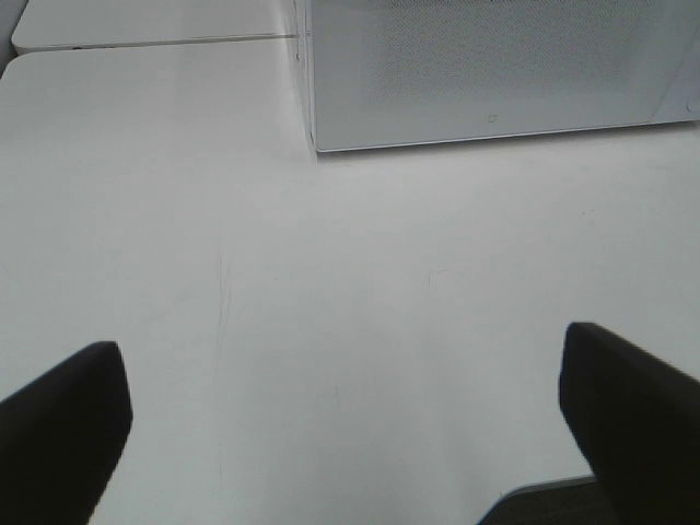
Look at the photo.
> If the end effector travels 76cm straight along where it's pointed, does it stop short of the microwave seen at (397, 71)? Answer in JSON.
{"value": false}
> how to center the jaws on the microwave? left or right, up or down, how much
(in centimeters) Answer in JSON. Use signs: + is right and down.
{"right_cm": 5.1, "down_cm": -4.0}
